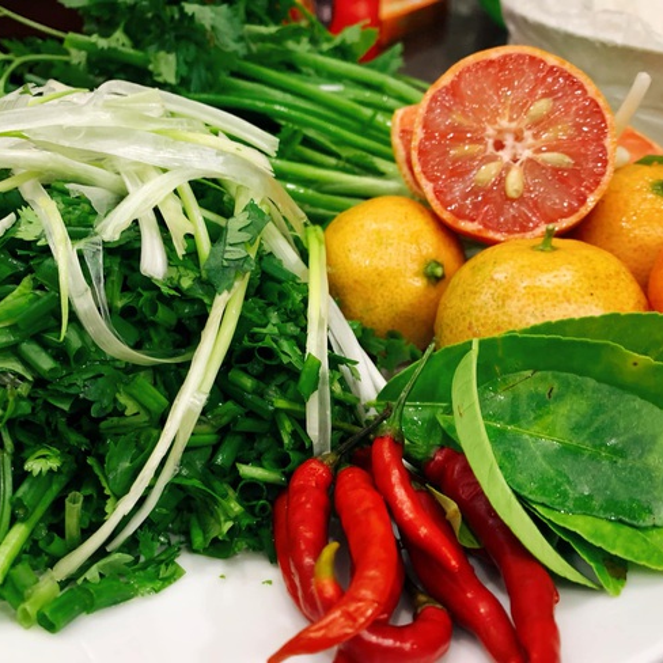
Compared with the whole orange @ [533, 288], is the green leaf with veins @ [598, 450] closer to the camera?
Yep

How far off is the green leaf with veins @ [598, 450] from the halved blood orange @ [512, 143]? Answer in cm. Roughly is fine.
~11 centimeters

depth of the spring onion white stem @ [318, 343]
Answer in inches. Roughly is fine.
Close to 10 inches.

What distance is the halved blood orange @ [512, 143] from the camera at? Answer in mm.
That's 308 millimeters.

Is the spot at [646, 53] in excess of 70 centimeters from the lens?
Nope

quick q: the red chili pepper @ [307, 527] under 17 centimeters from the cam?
Nope

